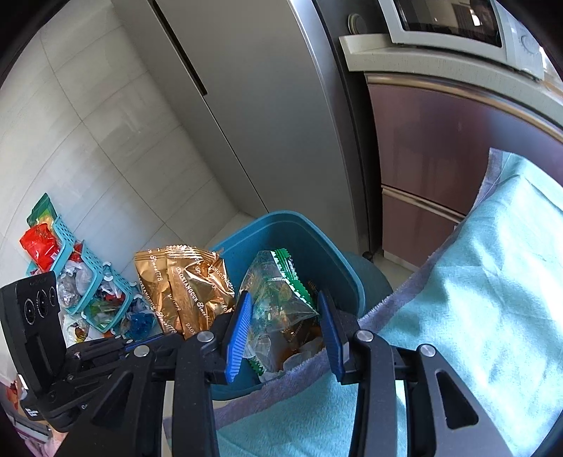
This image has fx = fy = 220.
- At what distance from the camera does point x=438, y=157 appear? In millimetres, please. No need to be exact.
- 352 millimetres
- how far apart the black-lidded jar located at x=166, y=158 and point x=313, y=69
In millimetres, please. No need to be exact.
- The camera can't see the black-lidded jar from here.
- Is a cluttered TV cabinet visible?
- No
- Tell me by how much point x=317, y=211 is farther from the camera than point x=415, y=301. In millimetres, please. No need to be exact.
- 617 millimetres
